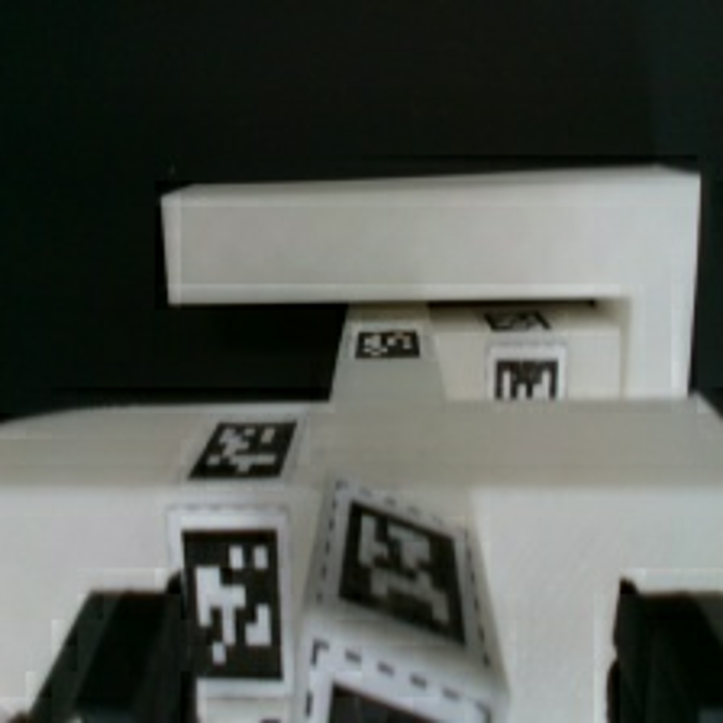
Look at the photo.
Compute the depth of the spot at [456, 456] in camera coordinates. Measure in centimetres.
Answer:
10.7 centimetres
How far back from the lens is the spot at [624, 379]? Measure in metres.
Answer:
0.162 metres
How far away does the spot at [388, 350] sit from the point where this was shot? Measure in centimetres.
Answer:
15.7 centimetres
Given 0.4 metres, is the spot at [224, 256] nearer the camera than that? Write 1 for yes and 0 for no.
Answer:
1
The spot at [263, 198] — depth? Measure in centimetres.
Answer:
16.1 centimetres
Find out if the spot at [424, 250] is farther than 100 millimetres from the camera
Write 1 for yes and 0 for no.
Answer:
1
